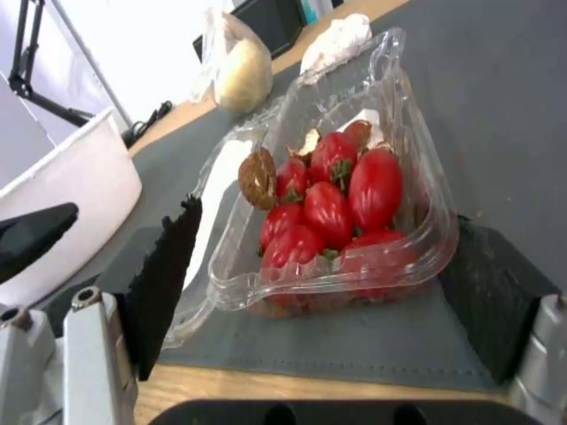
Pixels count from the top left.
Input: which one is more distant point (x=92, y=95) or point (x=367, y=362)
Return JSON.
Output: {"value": "point (x=92, y=95)"}
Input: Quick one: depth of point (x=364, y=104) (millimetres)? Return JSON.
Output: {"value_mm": 238}
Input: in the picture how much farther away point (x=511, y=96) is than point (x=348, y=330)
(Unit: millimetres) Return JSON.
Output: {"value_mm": 42}
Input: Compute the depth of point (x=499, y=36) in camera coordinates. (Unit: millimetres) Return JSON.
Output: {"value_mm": 218}
